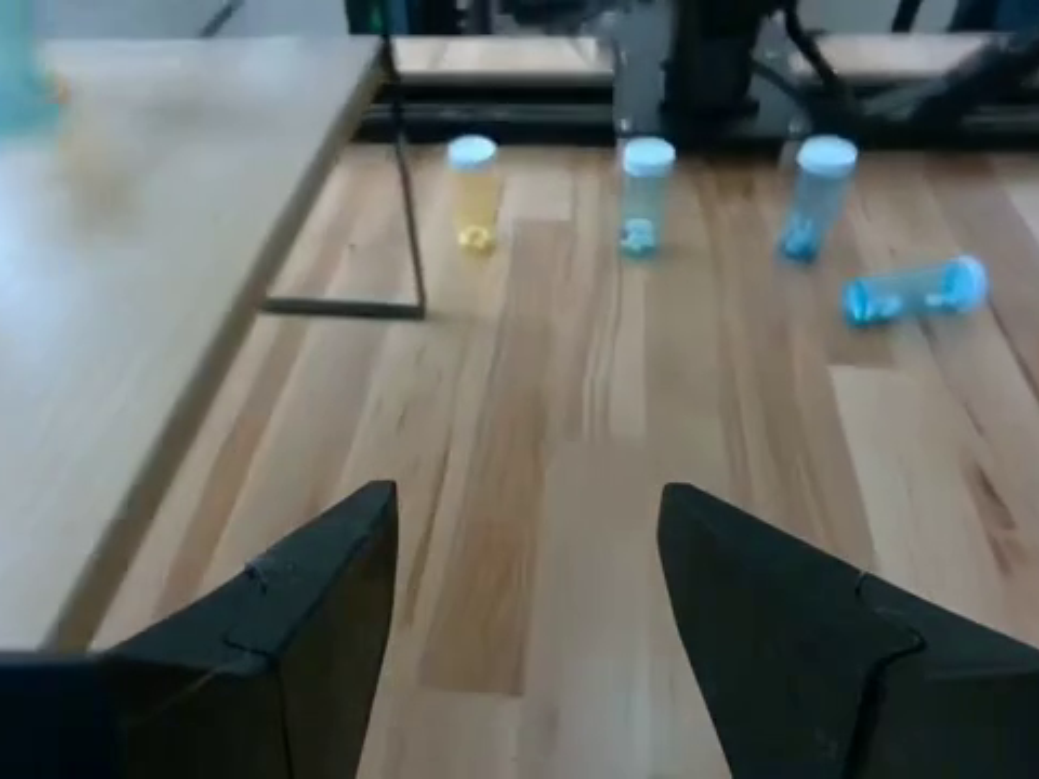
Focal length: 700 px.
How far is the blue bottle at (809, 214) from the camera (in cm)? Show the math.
Real size ≈ 6.6 cm
Opposite edges: (797, 259), (832, 137)
Apparent size = √((832 − 797)² + (259 − 137)²) = 127 px
Distance = focal length × real size ÷ apparent size = 700 × 6.6 ÷ 127 = 36.4 cm
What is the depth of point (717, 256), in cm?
40.0
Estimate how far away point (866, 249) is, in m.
0.40
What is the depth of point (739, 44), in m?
0.43
